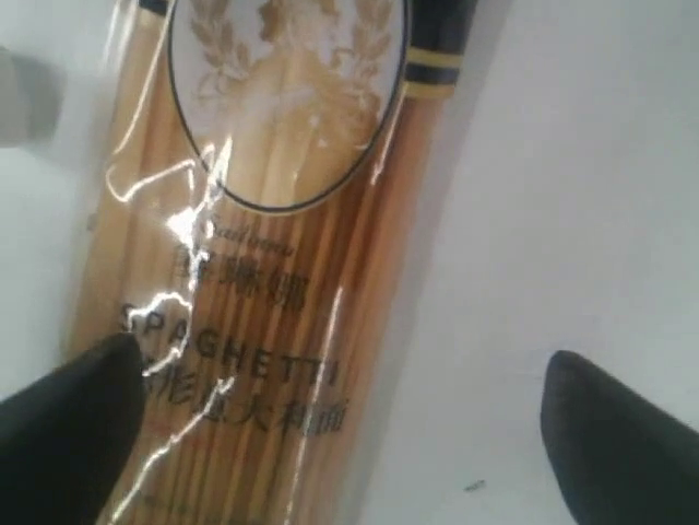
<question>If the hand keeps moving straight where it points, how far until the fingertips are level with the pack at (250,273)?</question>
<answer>0.019 m</answer>
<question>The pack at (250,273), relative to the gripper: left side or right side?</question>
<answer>left</answer>
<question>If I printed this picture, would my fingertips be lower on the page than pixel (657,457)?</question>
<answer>no</answer>
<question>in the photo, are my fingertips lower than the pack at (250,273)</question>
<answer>yes</answer>
